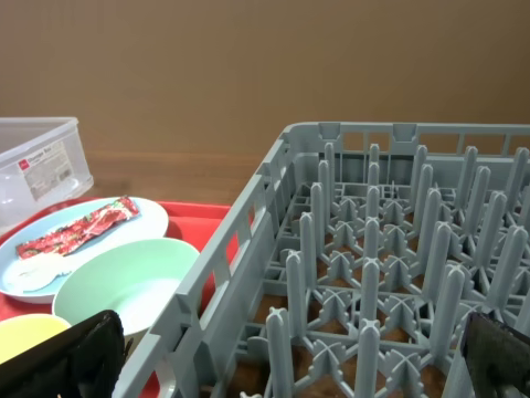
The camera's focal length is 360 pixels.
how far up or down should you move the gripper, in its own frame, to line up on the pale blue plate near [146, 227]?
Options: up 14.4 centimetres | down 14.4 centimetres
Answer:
down 14.4 centimetres
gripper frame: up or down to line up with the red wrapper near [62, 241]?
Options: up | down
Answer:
down
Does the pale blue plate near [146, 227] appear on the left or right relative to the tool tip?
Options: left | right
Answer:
left
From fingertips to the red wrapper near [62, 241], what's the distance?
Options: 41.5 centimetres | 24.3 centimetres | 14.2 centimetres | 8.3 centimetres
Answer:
41.5 centimetres
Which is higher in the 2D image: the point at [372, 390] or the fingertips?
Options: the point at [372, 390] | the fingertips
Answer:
the fingertips
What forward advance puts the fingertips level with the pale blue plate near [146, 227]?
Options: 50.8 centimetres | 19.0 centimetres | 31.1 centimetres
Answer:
31.1 centimetres
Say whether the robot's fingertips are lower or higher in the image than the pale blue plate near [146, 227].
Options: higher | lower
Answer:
lower
